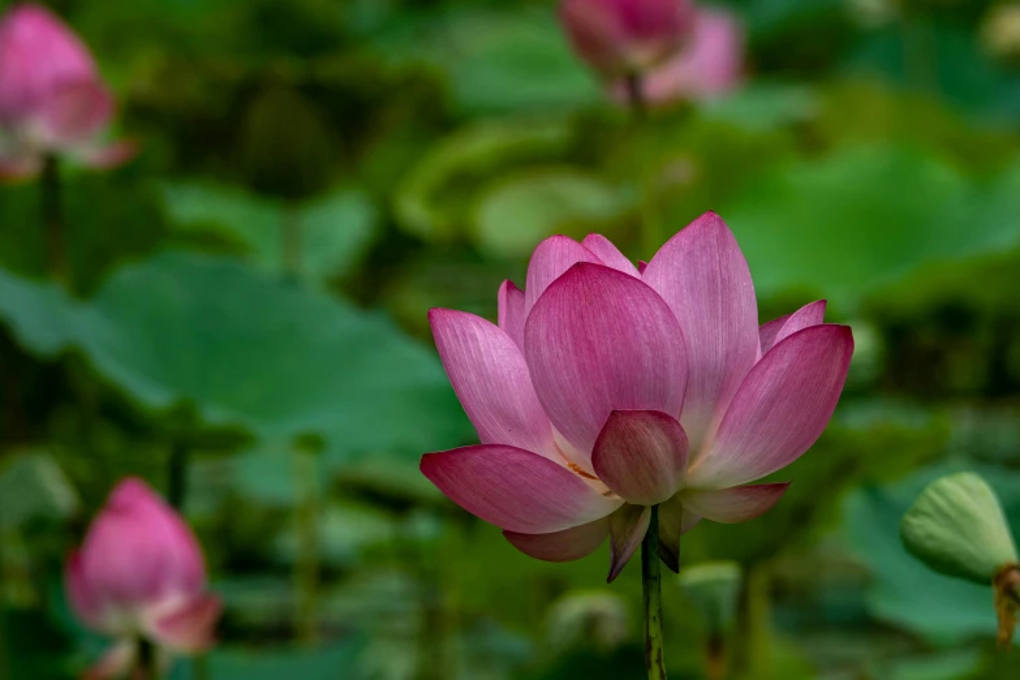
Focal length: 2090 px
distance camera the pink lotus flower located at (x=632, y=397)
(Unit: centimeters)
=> 96.6
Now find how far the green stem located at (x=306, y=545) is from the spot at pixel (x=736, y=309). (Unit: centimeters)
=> 119.3
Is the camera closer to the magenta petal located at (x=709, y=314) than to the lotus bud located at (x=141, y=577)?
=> Yes.
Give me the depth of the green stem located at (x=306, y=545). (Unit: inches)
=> 83.1
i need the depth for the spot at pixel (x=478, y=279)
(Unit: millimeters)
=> 3005
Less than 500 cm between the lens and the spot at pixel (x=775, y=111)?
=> Yes.
